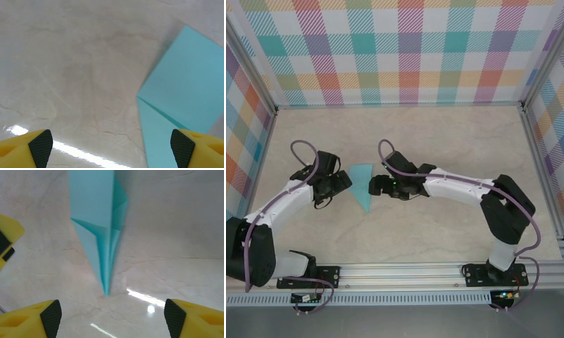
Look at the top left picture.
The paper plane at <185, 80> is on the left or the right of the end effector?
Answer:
Right
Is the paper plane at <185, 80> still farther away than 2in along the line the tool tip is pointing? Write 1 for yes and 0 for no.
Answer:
1
